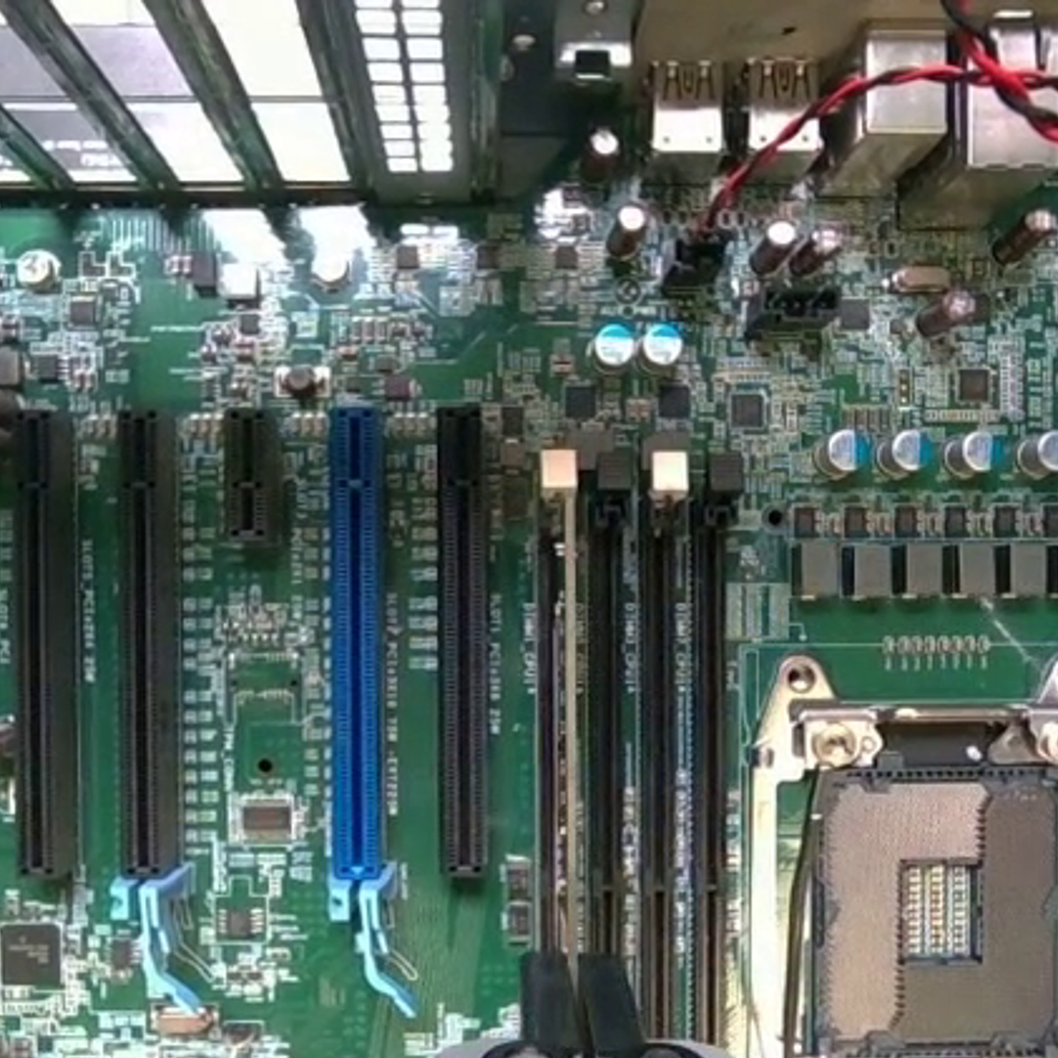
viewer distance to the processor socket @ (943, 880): 0.198 metres
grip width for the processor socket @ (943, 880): 0.050 metres
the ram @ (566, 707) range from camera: 0.190 metres
